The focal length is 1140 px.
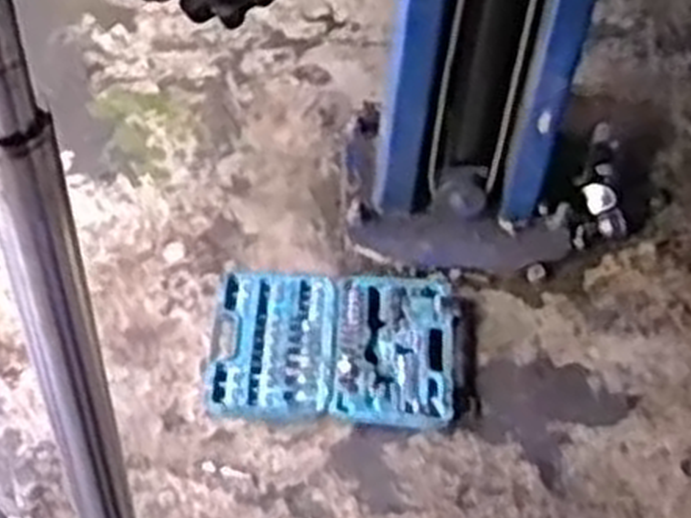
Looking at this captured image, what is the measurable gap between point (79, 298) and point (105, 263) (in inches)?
53.12

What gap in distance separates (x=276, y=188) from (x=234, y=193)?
77mm

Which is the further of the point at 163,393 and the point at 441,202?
the point at 441,202

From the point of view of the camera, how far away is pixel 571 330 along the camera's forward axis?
1.88 meters

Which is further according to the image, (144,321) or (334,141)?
(334,141)

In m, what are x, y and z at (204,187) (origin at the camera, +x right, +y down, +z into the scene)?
(-0.257, -0.131, 2.066)

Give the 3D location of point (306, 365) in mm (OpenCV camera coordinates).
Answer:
(-63, 168, 1796)

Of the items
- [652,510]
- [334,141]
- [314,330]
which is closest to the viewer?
[652,510]

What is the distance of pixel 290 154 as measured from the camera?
2.10 metres

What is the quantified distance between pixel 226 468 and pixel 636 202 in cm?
91.2

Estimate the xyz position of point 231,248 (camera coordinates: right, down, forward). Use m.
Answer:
(-0.201, -0.019, 1.987)

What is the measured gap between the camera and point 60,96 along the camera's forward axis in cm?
224.7

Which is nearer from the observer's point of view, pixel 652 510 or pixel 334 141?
pixel 652 510

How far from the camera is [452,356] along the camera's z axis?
182.6cm

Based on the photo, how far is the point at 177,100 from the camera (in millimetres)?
2213

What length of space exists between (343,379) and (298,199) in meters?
0.41

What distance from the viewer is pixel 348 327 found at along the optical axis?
1.84 metres

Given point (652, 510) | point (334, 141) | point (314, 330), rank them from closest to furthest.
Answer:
1. point (652, 510)
2. point (314, 330)
3. point (334, 141)

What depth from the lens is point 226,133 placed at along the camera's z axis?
216.0 centimetres

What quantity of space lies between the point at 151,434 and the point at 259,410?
170 mm

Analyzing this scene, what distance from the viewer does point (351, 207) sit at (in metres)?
2.02

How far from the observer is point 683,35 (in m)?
2.38

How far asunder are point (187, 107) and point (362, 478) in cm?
86.5
